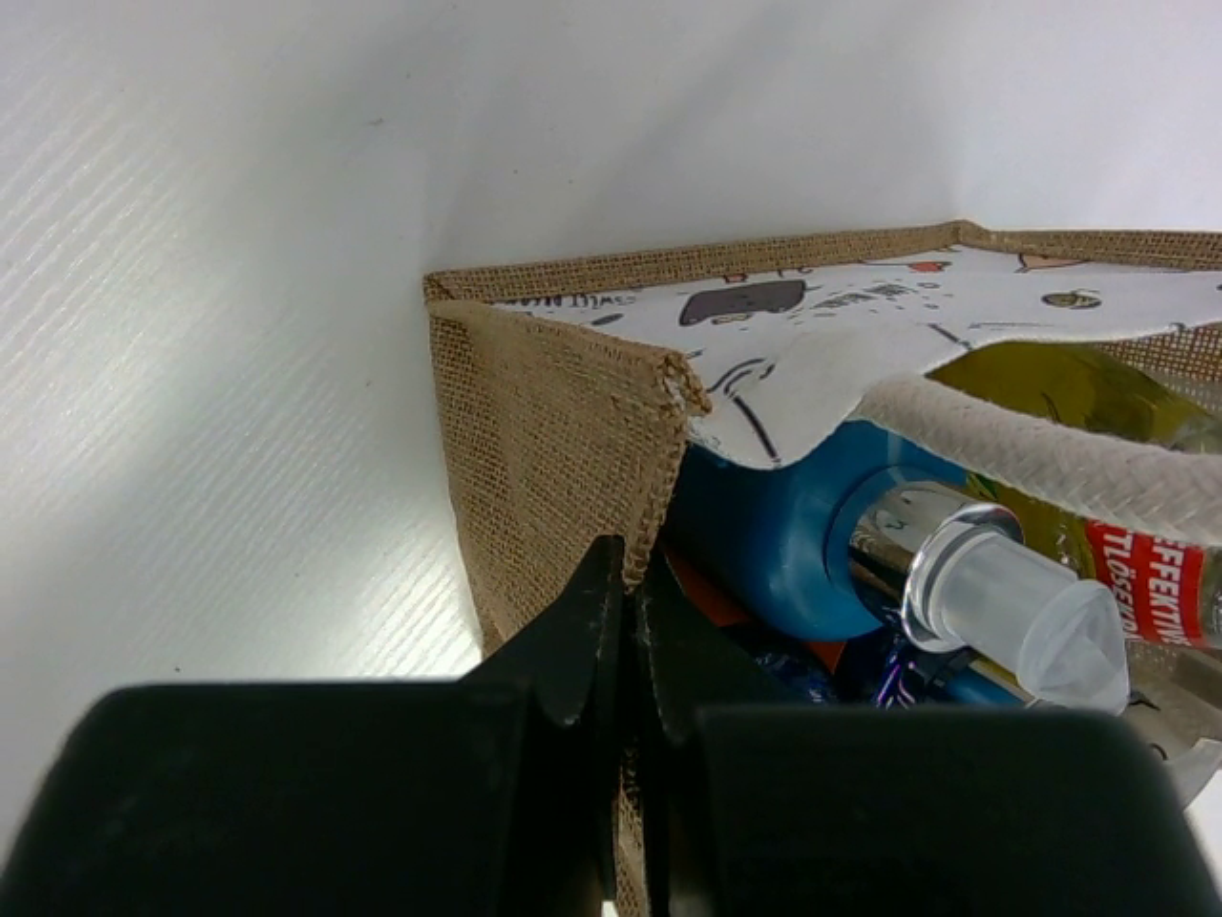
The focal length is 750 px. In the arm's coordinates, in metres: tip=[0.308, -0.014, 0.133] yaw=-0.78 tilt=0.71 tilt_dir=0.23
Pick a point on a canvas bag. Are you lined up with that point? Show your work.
Canvas bag: at (554, 430)
Spot straight below the gripper: (483, 426)
Error right in the image ≈ -0.010 m, ignoring height (the point only appears right of the landing spot because of the viewpoint)
Error up in the image ≈ 0.024 m
Image right, in the arm's axes = (cos(yaw), sin(yaw)) = (cos(-0.78), sin(-0.78)) = (0.711, -0.703)
Image up, in the arm's axes = (-sin(yaw), cos(yaw)) = (0.703, 0.711)
Move = error right × image right + error up × image up = -0.010 × (0.711, -0.703) + 0.024 × (0.703, 0.711) = (0.010, 0.024) m
Target = tip + move = (0.308, -0.014) + (0.010, 0.024) = (0.318, 0.010) m
Length of the move = √(0.010² + 0.024²) = 0.026 m
Lined up (within 0.02 m)? 0.026 ≥ 0.02, so no
